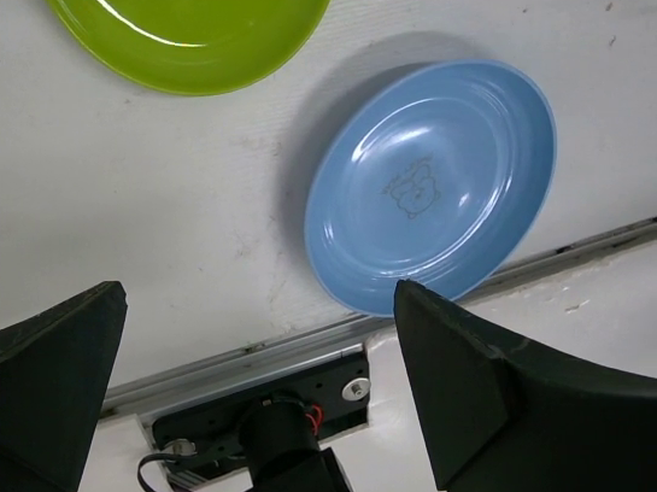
In camera coordinates, the green plate at x=187, y=18 has a depth of ten inches.
Edge to edge, the blue plate at x=430, y=187 spans eight inches.
The depth of the blue plate at x=430, y=187 is fourteen inches.
